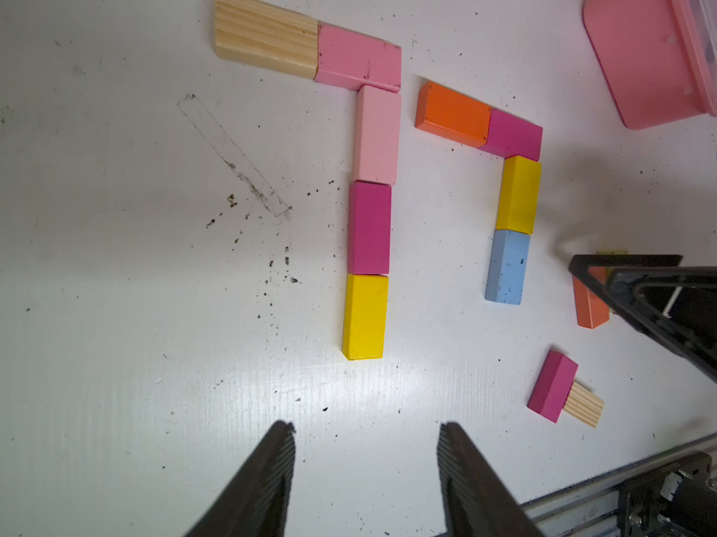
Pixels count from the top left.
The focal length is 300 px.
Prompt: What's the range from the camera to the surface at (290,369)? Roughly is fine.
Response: About 21 cm

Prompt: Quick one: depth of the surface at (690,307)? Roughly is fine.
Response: About 17 cm

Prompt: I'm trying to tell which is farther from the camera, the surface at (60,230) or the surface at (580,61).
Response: The surface at (580,61)

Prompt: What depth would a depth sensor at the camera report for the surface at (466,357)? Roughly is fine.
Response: About 27 cm

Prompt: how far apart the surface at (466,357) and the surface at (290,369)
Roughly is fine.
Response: About 15 cm

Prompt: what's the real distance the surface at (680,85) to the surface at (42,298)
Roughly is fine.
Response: About 50 cm

